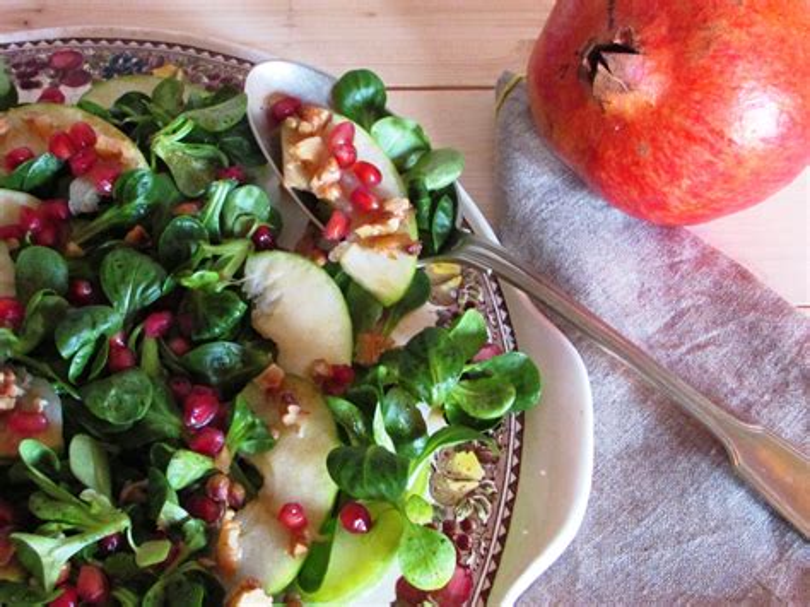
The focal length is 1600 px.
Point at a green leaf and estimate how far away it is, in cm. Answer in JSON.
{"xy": [369, 472], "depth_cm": 46.5}
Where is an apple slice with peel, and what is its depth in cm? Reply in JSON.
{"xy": [286, 483], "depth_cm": 48.7}
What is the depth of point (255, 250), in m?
0.53
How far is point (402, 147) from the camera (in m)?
0.56
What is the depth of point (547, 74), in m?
0.57
